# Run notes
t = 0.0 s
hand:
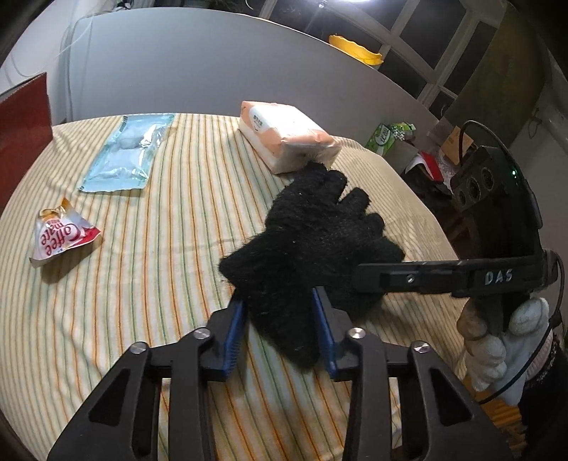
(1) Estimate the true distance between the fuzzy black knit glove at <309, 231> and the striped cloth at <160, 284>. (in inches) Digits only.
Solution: 4.2
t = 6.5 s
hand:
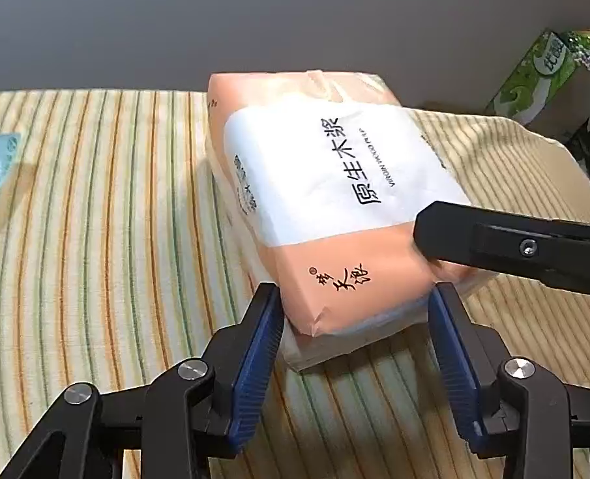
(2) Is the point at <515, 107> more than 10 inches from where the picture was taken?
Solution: Yes
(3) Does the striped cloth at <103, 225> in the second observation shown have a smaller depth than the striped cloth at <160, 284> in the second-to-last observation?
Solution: No
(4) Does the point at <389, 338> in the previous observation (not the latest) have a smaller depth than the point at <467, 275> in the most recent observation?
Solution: No
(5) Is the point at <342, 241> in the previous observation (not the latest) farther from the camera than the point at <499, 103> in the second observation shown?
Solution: No
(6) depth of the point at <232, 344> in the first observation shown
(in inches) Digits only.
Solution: 3.0
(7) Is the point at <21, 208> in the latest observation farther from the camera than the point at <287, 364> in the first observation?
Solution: Yes
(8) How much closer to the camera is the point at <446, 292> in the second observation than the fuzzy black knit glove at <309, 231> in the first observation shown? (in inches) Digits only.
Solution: 2.0
